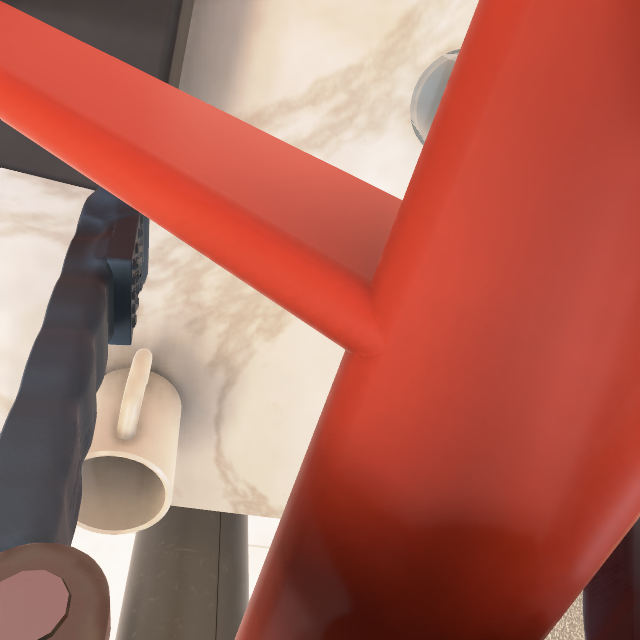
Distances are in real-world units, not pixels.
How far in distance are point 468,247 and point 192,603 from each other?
0.663 metres

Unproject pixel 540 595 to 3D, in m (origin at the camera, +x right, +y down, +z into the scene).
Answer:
(0.025, 0.031, 0.066)

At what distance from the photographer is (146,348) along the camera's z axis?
15.99 inches

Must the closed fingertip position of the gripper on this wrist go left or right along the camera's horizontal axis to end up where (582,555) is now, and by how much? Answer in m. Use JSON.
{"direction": "right", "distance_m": 0.017}

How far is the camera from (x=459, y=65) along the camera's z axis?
0.199ft

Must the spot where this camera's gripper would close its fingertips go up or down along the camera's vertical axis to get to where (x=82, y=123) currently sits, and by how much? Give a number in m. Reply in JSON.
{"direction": "up", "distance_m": 0.020}

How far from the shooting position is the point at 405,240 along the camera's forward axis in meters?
0.066

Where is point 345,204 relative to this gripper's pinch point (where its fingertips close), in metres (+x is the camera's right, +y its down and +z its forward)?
(-0.007, -0.007, -0.074)

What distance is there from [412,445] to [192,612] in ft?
2.094

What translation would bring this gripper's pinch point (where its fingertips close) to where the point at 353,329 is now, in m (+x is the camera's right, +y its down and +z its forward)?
(-0.008, 0.014, -0.104)

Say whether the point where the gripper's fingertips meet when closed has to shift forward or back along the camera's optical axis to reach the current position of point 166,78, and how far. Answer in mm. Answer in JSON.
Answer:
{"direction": "forward", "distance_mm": 76}

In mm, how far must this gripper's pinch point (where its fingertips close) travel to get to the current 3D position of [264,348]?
249

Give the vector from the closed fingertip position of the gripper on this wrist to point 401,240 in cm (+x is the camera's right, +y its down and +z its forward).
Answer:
(-0.2, 0.4, -10.9)

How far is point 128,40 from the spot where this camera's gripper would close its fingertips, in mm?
152

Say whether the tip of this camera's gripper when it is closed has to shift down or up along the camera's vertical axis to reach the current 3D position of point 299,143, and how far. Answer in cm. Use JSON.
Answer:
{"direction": "up", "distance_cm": 9.2}

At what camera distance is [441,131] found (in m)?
0.062

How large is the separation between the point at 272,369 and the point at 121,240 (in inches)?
11.46

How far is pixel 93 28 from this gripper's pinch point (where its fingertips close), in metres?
0.160

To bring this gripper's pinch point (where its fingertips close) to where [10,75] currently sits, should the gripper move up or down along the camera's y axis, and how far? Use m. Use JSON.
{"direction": "up", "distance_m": 0.033}

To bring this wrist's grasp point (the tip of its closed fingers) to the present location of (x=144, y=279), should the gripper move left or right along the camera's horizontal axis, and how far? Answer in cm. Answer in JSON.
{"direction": "left", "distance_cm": 6.4}
